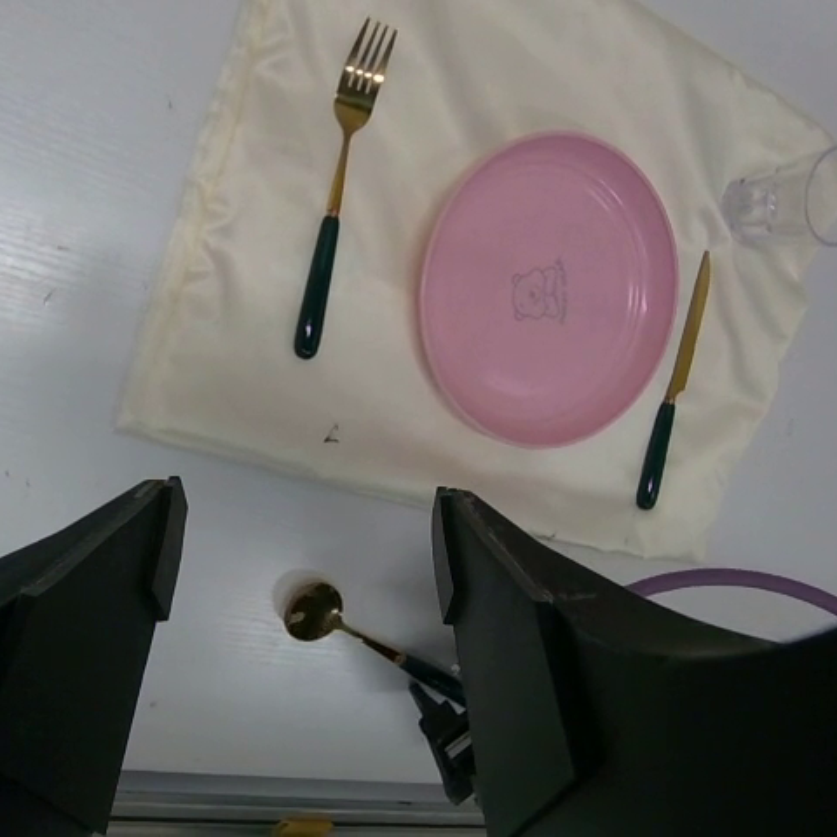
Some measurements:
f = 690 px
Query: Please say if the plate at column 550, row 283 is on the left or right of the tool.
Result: right
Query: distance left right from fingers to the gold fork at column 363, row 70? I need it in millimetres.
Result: 22mm right
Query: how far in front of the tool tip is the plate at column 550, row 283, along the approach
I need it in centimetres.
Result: 28.2cm
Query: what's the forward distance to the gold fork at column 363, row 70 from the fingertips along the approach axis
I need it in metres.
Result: 0.324m
